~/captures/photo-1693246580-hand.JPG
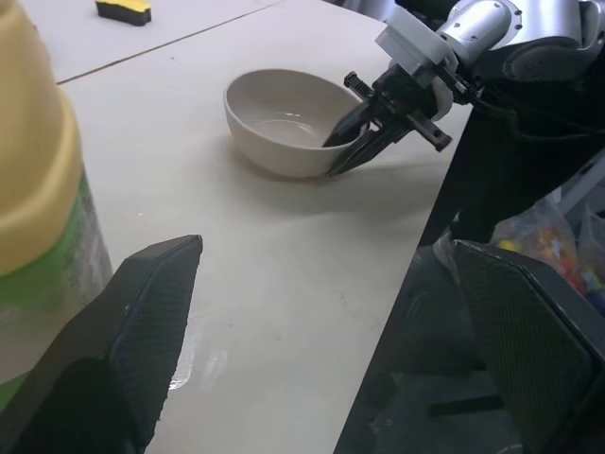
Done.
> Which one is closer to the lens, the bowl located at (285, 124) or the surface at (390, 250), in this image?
The surface at (390, 250)
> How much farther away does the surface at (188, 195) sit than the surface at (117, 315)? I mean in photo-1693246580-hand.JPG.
232 millimetres
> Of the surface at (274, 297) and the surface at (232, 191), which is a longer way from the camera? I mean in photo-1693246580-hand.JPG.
The surface at (232, 191)
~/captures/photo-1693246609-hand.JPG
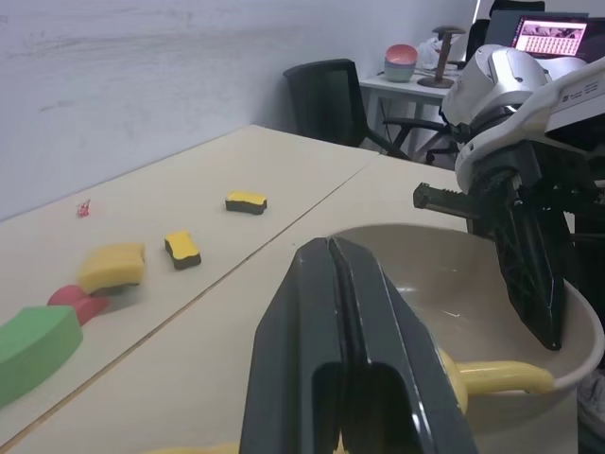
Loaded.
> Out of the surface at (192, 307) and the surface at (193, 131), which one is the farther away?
The surface at (193, 131)
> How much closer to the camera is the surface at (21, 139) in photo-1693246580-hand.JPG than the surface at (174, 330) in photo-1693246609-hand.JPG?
255 millimetres
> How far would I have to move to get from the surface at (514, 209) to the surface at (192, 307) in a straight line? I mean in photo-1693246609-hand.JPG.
279 millimetres
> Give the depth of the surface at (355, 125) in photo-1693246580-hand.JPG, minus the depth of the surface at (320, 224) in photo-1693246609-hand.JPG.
-182 millimetres
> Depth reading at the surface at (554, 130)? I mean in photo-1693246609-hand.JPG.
174 millimetres
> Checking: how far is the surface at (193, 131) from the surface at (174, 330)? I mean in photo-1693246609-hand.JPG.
569 millimetres
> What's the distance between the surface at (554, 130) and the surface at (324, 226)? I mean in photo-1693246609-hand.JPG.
338 millimetres
